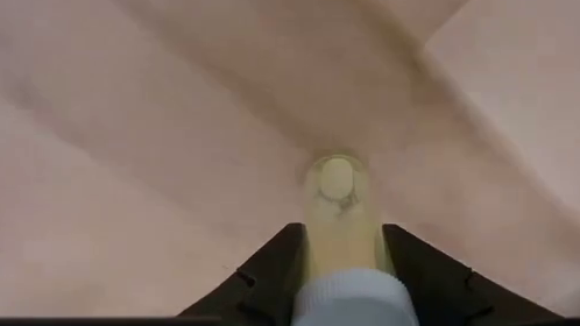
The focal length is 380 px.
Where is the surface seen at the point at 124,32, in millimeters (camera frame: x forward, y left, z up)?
(105, 45, 36)

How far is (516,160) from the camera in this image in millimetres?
113

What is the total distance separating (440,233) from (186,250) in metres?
0.094

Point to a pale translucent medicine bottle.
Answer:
[340, 235]

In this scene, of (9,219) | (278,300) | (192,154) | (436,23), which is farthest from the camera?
(9,219)

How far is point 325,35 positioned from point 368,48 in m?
0.012

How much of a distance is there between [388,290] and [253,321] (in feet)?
0.090

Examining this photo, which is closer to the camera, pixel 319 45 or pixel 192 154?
pixel 319 45

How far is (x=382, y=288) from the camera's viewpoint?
2.70 inches

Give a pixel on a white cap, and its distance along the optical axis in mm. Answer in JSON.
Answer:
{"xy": [354, 319], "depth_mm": 69}

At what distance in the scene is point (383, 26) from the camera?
9.8 centimetres

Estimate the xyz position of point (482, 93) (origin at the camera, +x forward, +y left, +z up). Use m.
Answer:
(0.104, -0.055, 0.020)

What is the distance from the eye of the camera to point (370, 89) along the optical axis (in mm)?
107

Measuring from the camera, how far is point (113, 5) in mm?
102

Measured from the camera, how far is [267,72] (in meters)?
0.107

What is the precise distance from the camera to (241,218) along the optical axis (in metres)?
0.134

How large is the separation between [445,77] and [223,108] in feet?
0.212

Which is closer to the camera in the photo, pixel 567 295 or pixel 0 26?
pixel 0 26

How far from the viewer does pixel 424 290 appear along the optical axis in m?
0.073
